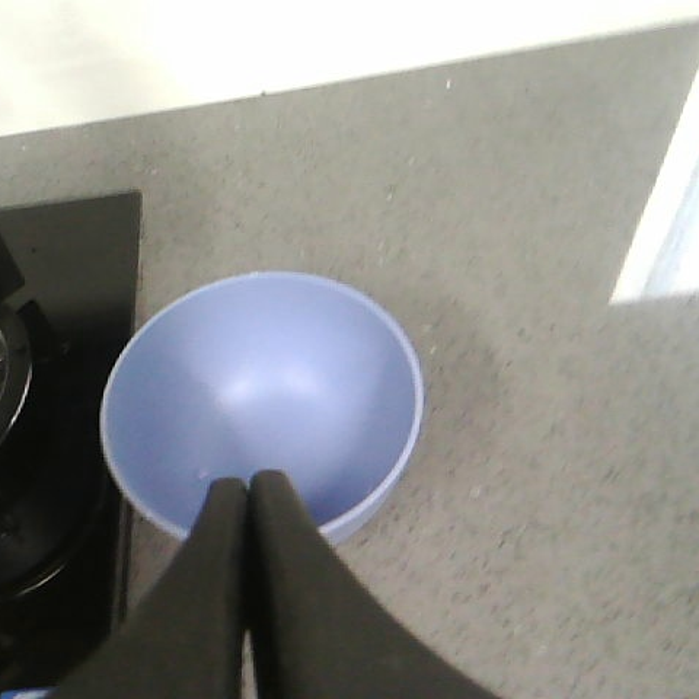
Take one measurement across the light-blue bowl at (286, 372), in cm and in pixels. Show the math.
Actual size ≈ 14.5 cm
Opposite edges: (104, 401), (421, 410)
Size in pixels = √((421 − 104)² + (410 − 401)²) = 317 px
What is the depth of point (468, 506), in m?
0.356
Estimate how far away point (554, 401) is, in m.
0.385
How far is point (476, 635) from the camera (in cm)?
31.9
